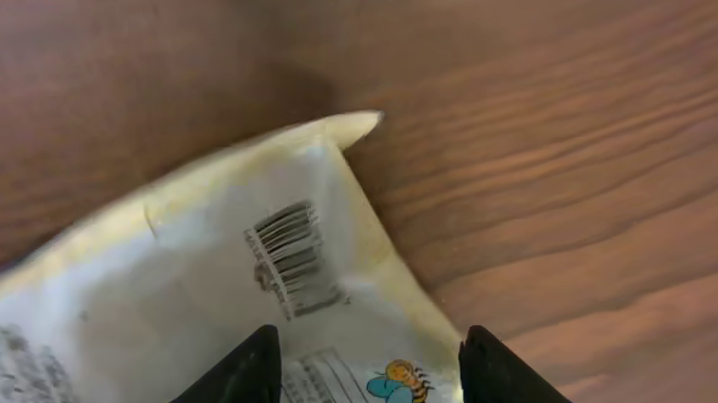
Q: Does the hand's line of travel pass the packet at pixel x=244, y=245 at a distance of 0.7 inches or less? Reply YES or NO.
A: NO
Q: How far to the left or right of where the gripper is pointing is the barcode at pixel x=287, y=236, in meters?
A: 0.025 meters left
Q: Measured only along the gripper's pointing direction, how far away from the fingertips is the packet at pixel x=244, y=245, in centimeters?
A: approx. 3.7 centimeters
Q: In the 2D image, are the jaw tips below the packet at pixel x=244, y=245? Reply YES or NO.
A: YES
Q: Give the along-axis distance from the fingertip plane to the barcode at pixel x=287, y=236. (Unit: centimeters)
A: approx. 3.9 centimeters
